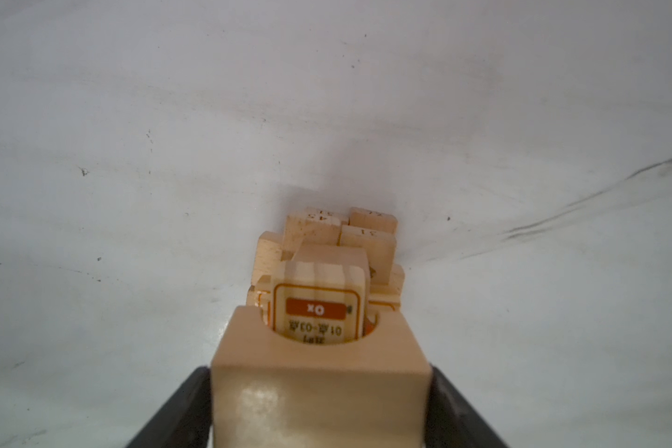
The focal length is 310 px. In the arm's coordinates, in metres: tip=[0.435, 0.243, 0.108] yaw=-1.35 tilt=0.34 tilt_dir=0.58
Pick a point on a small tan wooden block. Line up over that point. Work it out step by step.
Small tan wooden block: pixel (329, 402)
Where the gripper would land: (311, 384)
Gap right in the image: about 0.006 m
Gap up in the image: about 0.004 m
Image right, in the arm's axes = (cos(yaw), sin(yaw)) = (cos(-1.35), sin(-1.35)) = (0.219, -0.976)
Image up, in the arm's axes = (-sin(yaw), cos(yaw)) = (0.976, 0.219)
Move = gap right * image right + gap up * image up = 0.006 * (0.219, -0.976) + 0.004 * (0.976, 0.219) = (0.005, -0.005) m
Target = tip + move = (0.435, 0.243) + (0.005, -0.005) = (0.440, 0.238) m
Distance to move = sqrt(0.005^2 + (-0.005)^2) = 0.007 m
Lined up to begin with (within 0.02 m)? 0.007 < 0.02, so yes
